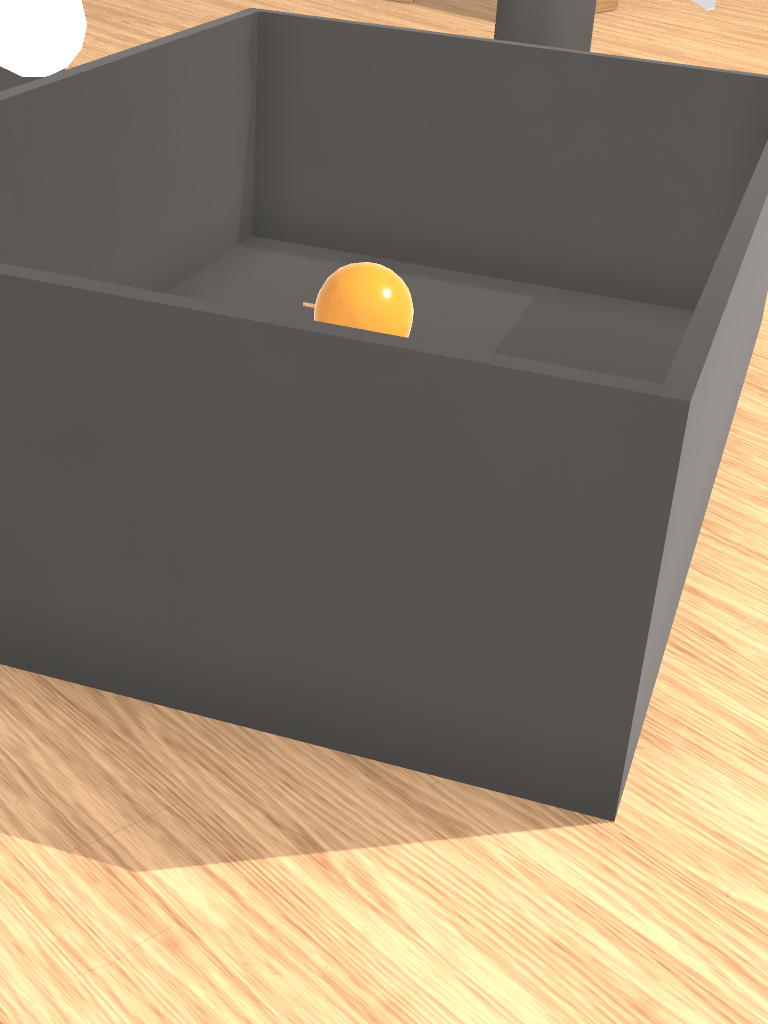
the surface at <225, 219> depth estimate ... 109.4 cm
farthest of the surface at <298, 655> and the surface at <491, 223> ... the surface at <491, 223>
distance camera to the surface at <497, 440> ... 50.3 cm
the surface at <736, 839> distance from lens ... 55.0 cm
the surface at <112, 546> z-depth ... 57.2 cm
